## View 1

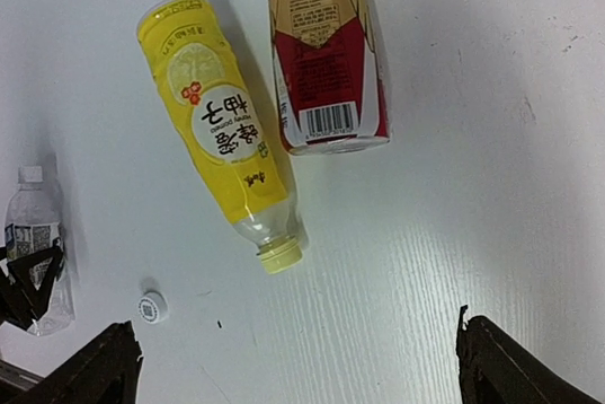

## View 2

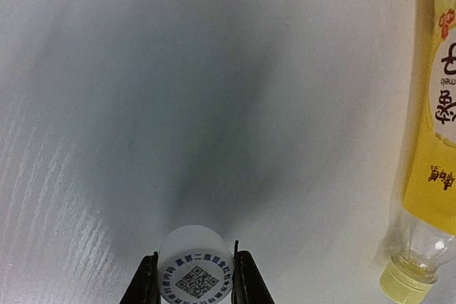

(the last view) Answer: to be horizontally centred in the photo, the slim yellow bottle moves left.
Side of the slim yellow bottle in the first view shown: left.
